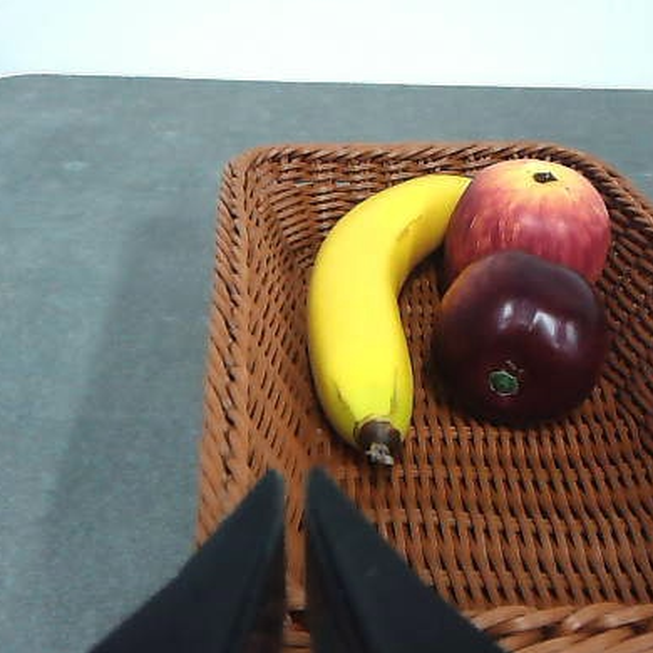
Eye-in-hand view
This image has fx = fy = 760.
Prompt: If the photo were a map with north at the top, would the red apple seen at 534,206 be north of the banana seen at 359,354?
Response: yes

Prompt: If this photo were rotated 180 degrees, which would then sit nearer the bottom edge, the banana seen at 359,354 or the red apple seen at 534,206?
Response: the red apple

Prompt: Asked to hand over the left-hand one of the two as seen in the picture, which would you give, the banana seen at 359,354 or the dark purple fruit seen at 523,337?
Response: the banana

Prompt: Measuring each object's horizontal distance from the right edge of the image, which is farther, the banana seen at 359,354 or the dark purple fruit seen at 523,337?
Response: the banana

